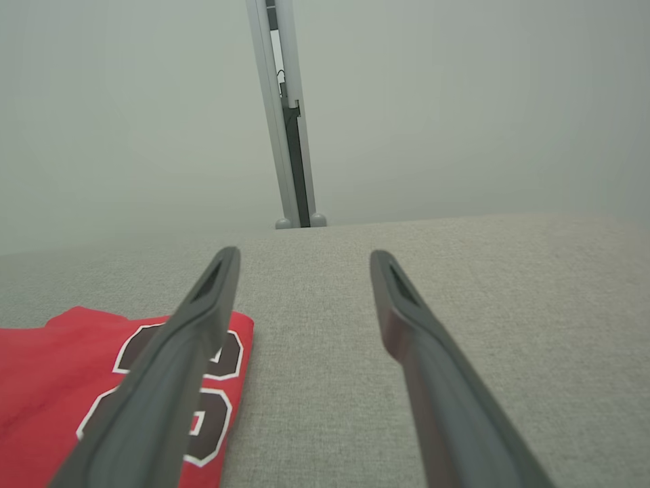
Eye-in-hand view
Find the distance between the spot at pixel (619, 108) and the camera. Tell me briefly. It's about 65.2 cm away.
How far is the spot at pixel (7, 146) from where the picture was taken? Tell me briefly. Roughly 71.5 cm from the viewpoint.
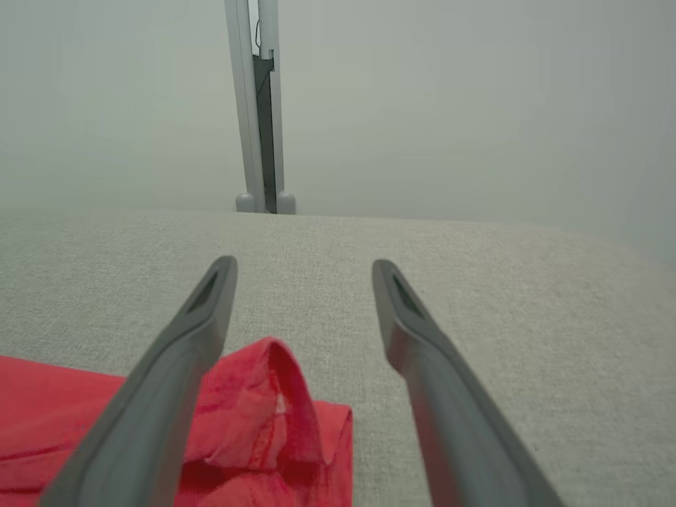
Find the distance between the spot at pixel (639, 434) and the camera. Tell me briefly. It's about 18.3 cm away.
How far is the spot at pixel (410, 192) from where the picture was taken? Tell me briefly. Roughly 70.1 cm from the viewpoint.
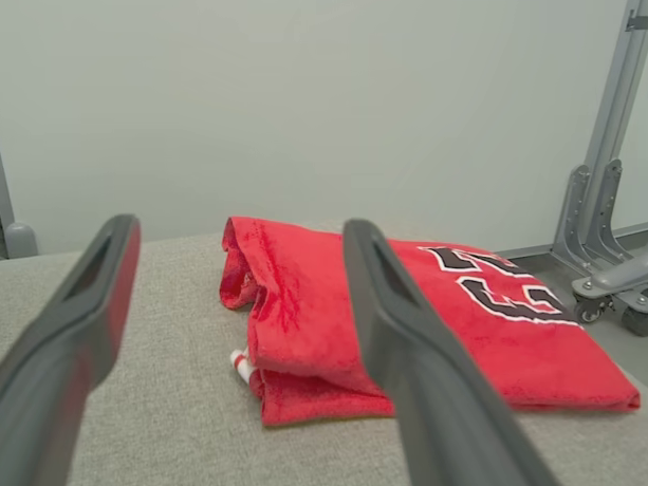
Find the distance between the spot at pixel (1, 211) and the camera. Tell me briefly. It's about 65.7 cm away.
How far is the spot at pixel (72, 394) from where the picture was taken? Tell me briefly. Roughly 6.9 cm from the viewpoint.
